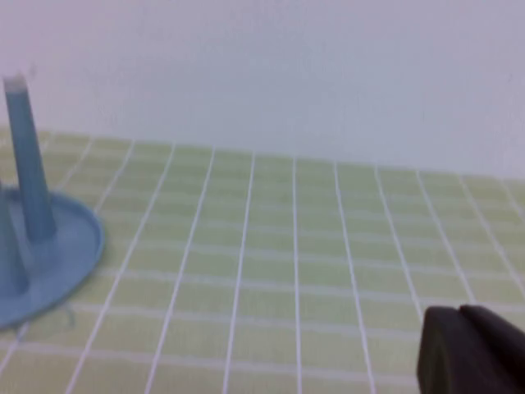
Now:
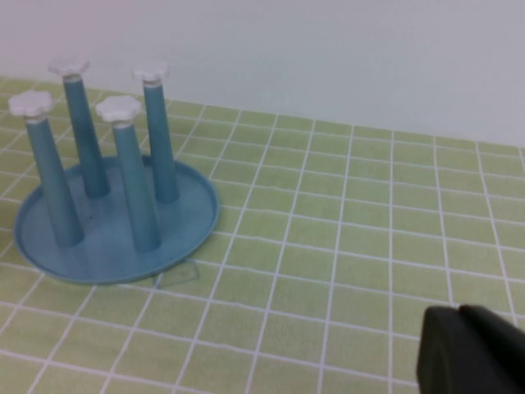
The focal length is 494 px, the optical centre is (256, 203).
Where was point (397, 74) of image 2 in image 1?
[294, 99]
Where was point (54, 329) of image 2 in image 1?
out of view
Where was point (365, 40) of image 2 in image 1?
[259, 65]
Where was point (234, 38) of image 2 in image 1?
[121, 63]
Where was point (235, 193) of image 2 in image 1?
[124, 227]
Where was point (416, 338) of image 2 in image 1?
[326, 372]
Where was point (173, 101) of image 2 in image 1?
[56, 133]
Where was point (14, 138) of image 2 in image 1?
out of view
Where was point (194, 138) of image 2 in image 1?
[79, 170]
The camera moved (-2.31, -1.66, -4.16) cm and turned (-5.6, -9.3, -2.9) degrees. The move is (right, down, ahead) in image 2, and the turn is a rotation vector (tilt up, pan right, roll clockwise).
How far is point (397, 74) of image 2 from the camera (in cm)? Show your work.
Match in image 1: (294, 99)
Lens distortion: small
Without the rotation = (294, 99) rotated by (5.6, 9.3, 2.9) degrees = (385, 48)
Shift in y = 48 - 74 = -26 px
Pixels from centre = 48 - 203 = -155 px
Depth = (focal length × move down - pixels from centre × move ahead) / shift = (494 × (-1.66) - (-155) × (-4.16)) / (-26) = (-820.04 - 644.8) / (-26) = -1464.84 / (-26) = 56.3 cm
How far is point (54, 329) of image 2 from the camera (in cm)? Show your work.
Match in image 1: out of view, so can't triangulate
Depth ≈ 35.5 cm
